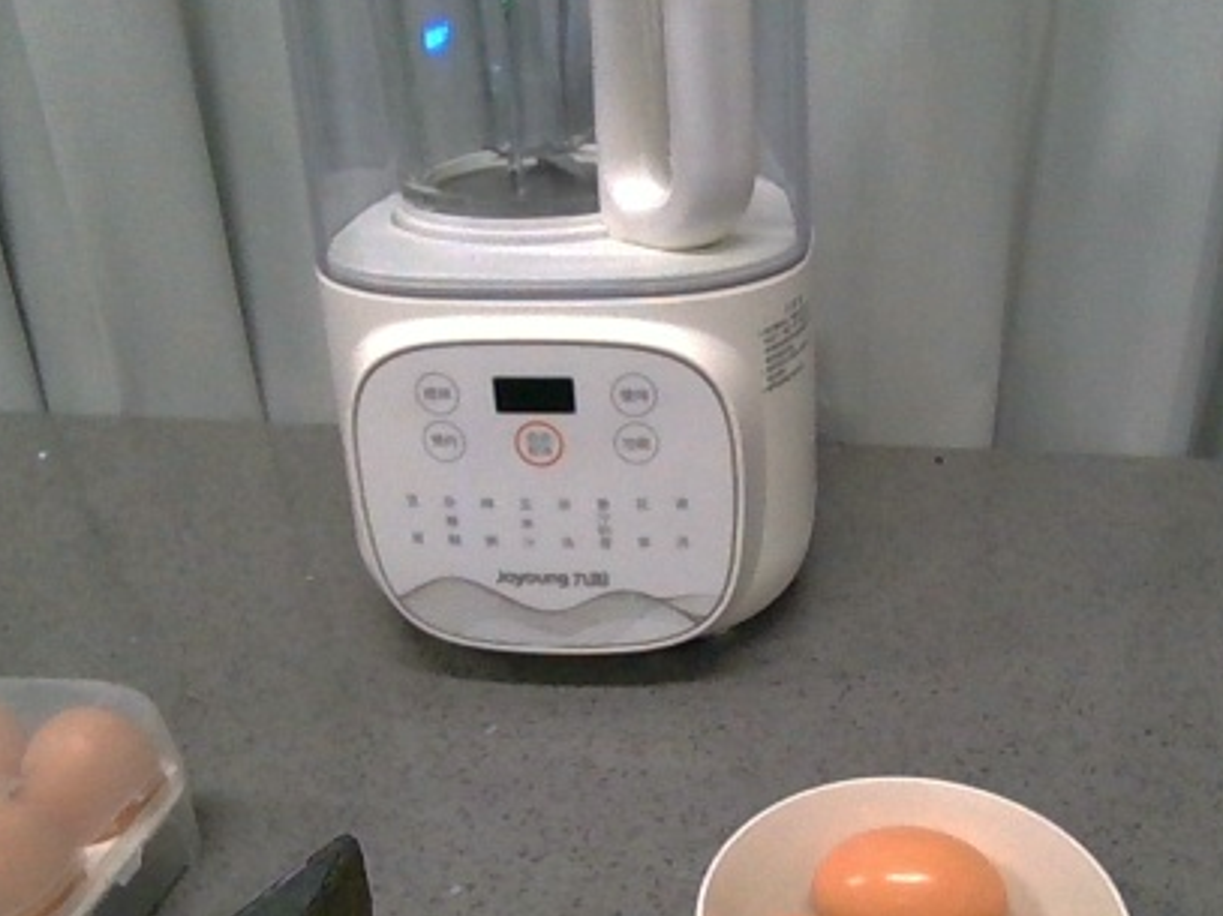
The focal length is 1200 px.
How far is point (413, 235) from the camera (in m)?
0.462
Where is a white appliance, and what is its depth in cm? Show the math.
Position in the image: (626, 412)
Edge pixels: (320, 261), (807, 249)
Size in the image = √((807 - 320)² + (261 - 249)²) = 487 px
True size ≈ 18.7 cm
Distance = focal length · true size / size in the image = 1200 · 18.7 / 487 = 46.1 cm
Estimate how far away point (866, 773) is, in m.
0.454
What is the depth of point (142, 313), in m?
0.716
